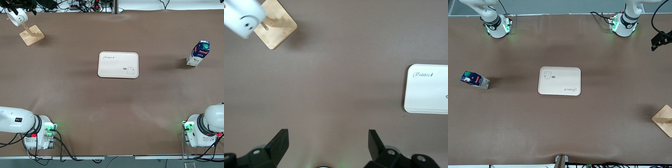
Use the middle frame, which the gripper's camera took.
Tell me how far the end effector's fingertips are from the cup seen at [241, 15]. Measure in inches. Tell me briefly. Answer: The cup seen at [241, 15] lies roughly 12.9 inches from the fingertips.
